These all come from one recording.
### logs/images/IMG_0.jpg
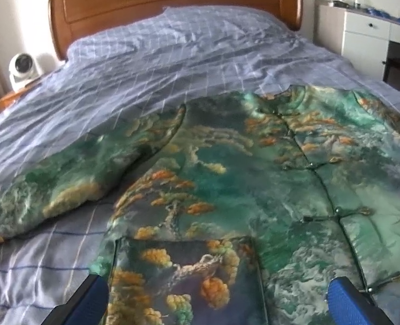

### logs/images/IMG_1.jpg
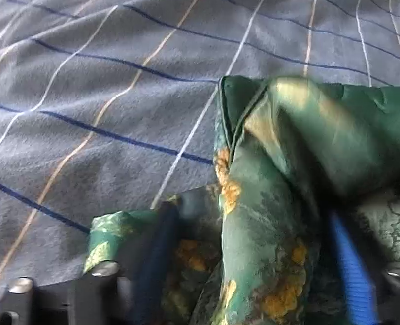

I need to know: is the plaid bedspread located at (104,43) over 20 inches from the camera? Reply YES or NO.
NO
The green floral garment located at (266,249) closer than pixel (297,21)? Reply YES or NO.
YES
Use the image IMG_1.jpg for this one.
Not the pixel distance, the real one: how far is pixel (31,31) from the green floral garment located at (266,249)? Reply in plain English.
I get 8.3 inches.
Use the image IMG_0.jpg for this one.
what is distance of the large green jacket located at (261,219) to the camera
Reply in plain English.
The depth is 10.4 inches.
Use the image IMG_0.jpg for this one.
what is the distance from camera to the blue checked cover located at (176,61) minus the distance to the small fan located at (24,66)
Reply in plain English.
Roughly -27.5 inches.
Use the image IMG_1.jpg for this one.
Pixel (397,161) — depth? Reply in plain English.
That's 3.9 inches.
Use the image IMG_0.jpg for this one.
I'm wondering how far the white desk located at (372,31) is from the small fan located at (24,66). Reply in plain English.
I get 104.6 inches.
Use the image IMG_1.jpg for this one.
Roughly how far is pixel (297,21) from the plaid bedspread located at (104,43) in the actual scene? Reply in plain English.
6.0 inches
